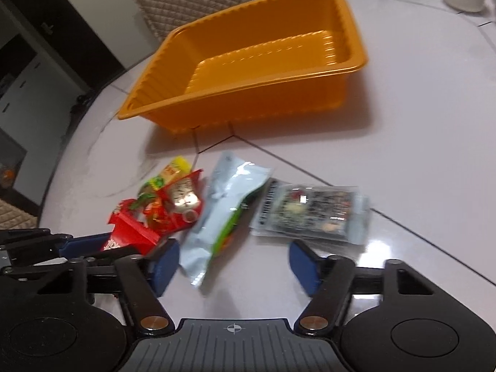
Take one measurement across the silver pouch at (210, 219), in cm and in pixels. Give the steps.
Actual size ≈ 10.7 cm
Edge pixels: (180, 267), (248, 161)
Size in pixels = √((248 − 180)² + (267 − 161)²) = 126 px
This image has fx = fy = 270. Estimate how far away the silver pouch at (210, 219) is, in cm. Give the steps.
Depth = focal length × actual size ÷ size in pixels = 270 × 10.7 ÷ 126 = 22.9 cm
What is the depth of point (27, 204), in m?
1.67
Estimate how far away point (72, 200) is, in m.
0.38
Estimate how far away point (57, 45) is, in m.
2.34
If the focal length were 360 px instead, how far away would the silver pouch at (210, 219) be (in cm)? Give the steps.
Depth = focal length × actual size ÷ size in pixels = 360 × 10.7 ÷ 126 = 30.6 cm
